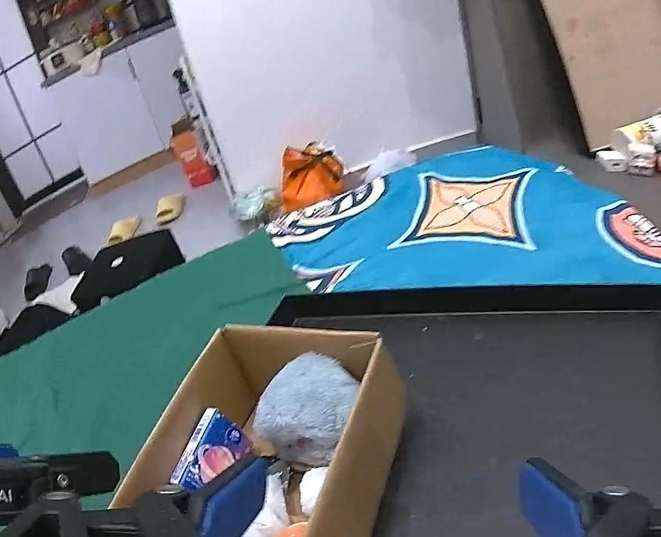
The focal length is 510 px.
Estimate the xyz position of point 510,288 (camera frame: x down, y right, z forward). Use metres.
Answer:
(0.017, 0.170, 0.463)

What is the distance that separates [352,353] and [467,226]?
31.4 centimetres

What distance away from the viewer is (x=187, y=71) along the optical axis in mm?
1622

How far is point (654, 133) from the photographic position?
0.702 metres

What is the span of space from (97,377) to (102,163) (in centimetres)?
236.3

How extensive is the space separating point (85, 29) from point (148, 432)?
9.355ft

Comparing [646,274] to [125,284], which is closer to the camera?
[646,274]

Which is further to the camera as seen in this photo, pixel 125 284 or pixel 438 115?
pixel 438 115

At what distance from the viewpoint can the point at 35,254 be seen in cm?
240.1

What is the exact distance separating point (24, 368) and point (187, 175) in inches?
64.67

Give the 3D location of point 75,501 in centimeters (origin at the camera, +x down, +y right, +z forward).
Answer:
(4.2, -5.0, 8.2)

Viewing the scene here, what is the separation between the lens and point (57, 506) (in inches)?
3.11

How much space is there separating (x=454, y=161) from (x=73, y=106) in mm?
2392

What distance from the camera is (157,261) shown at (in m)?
1.331

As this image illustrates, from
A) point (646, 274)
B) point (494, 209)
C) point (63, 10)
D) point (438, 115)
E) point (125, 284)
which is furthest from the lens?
point (63, 10)

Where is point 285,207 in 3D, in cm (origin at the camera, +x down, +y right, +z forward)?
(-18.9, -14.0, 157.5)

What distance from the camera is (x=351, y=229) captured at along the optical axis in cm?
68.5

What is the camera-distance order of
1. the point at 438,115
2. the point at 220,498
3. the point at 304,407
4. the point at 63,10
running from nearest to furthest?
the point at 220,498 < the point at 304,407 < the point at 438,115 < the point at 63,10

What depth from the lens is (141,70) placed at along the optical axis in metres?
2.422

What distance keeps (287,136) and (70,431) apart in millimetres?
1279

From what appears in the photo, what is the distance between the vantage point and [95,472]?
0.573 feet

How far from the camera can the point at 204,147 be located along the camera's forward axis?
7.095ft
